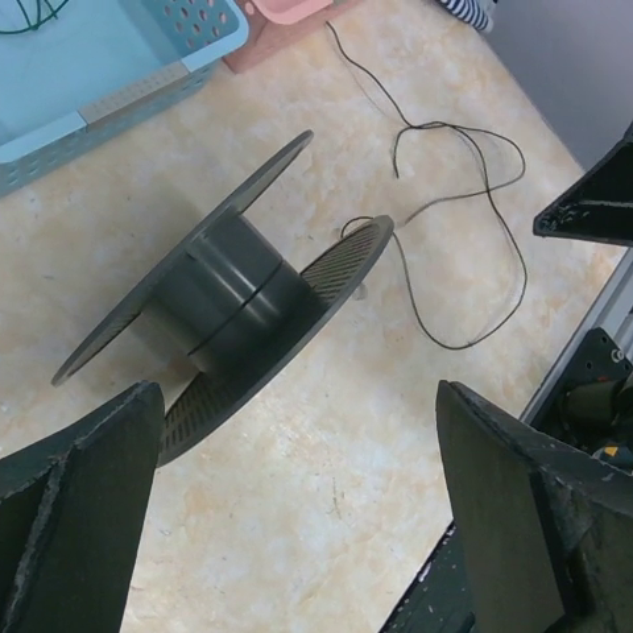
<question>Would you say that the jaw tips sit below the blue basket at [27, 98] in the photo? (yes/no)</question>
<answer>Yes.</answer>
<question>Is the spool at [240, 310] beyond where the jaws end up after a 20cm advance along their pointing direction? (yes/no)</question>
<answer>No.</answer>
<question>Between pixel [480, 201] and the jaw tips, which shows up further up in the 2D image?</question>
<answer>Pixel [480, 201].</answer>
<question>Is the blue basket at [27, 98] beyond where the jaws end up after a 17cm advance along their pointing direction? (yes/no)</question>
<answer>Yes.</answer>
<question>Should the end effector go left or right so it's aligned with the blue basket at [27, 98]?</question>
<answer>Left.</answer>
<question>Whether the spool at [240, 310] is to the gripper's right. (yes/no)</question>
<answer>No.</answer>
